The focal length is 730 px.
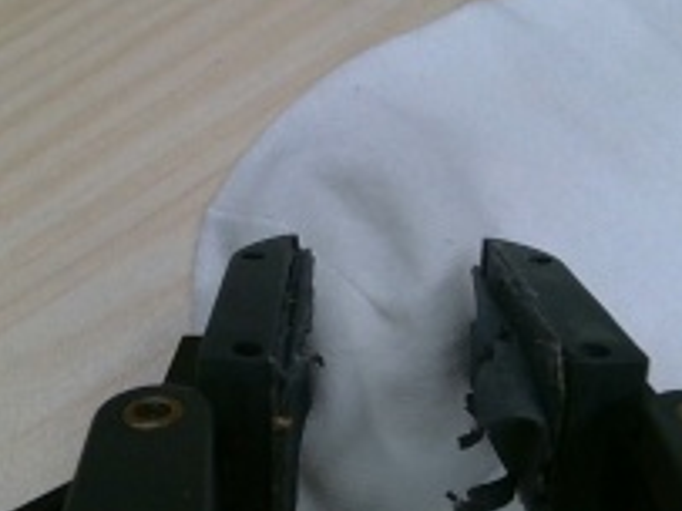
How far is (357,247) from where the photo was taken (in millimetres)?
104

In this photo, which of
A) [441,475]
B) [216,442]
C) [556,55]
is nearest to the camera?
[216,442]

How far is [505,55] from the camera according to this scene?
12.5 cm

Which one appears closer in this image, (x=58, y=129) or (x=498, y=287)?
(x=498, y=287)

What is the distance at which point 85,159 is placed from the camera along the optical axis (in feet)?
0.426

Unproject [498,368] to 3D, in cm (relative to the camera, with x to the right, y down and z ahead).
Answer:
(1.8, 1.3, 8.3)

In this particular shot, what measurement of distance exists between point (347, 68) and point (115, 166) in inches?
1.76

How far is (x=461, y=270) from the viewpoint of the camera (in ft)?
0.338

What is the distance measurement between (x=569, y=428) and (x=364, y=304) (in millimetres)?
37

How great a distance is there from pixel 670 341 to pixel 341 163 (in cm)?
5.9

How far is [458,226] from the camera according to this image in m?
0.106

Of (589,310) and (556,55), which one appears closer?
(589,310)

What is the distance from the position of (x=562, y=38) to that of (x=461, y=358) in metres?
0.065

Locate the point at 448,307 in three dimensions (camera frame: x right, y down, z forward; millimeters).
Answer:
(15, 7, 101)

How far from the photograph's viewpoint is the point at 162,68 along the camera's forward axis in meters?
0.140

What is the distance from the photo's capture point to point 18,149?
5.14 inches

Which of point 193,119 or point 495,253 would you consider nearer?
point 495,253

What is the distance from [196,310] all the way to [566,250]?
2.26 inches

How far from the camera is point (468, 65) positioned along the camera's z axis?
12.3 centimetres

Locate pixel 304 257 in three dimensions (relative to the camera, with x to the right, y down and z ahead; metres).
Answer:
(-0.005, 0.000, 0.097)

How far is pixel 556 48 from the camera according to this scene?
12.7 cm

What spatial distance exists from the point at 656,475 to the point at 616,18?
0.342ft

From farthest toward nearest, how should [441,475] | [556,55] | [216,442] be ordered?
[556,55] > [441,475] > [216,442]
